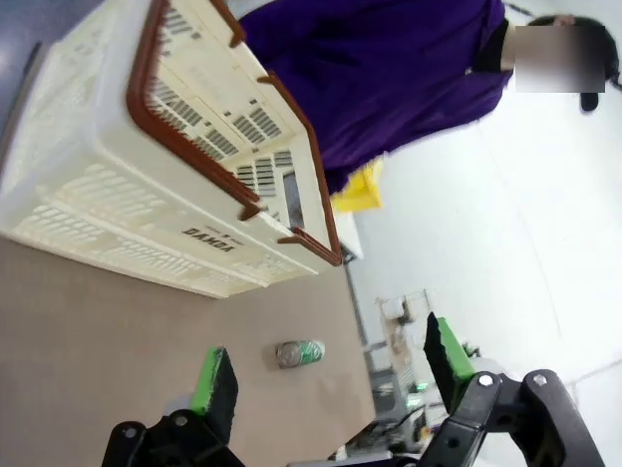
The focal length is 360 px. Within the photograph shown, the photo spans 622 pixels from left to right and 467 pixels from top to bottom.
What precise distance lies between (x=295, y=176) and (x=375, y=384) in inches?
108.30

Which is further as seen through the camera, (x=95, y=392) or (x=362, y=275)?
(x=362, y=275)

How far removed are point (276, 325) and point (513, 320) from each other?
13.230 ft

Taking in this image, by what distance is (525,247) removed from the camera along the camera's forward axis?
3.78 m

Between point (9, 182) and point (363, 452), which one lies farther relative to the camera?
point (363, 452)

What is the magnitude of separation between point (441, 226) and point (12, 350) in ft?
14.81

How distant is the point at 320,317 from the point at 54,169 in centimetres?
80.3

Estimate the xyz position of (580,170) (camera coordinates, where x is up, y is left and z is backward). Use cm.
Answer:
(79.3, -330.5, -350.5)

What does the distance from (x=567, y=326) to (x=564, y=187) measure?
1675 mm

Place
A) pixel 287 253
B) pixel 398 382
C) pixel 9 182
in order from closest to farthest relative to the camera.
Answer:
pixel 9 182, pixel 287 253, pixel 398 382

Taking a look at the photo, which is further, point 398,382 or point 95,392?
point 398,382

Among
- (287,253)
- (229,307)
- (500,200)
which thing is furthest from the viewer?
(500,200)

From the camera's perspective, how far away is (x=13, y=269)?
0.24m

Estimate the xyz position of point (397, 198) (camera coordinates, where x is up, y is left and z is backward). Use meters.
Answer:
(0.468, -1.134, -4.642)

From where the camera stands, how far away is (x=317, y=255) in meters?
0.44

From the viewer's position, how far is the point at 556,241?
3597mm

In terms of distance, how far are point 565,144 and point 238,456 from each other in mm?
4787

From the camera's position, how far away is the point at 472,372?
0.309 feet

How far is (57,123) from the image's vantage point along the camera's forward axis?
8.86 inches

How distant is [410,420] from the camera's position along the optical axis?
2.38m

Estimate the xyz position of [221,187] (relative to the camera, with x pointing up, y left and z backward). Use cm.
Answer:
(3.4, 6.5, -25.6)

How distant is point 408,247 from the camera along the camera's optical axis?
449.8 centimetres

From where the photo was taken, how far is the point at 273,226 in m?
0.34
